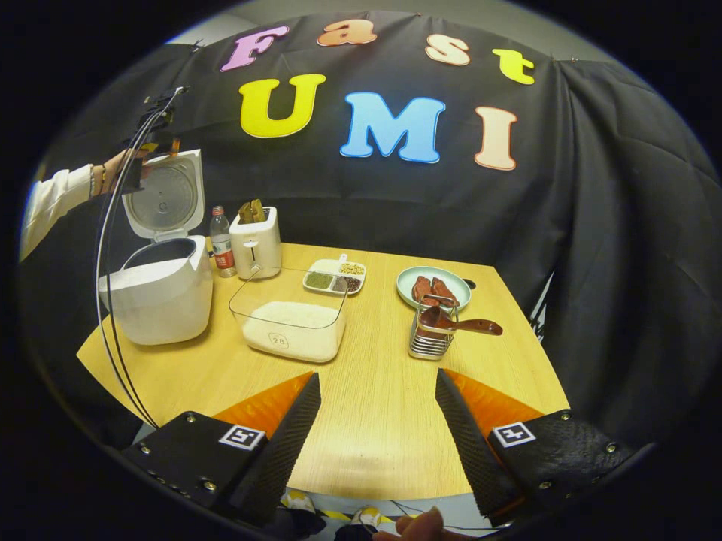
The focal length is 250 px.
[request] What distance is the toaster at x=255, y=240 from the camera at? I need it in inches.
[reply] 21.8 inches.
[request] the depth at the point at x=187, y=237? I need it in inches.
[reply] 19.7 inches.
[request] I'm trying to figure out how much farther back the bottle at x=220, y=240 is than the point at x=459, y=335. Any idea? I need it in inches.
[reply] 3.2 inches.
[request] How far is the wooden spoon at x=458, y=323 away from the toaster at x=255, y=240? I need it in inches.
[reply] 19.5 inches.
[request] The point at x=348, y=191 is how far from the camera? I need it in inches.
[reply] 31.3 inches.
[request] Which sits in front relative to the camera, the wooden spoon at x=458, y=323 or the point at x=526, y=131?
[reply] The wooden spoon at x=458, y=323.
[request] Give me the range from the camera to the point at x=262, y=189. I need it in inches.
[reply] 30.9 inches.
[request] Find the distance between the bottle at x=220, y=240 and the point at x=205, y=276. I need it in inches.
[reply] 5.6 inches.
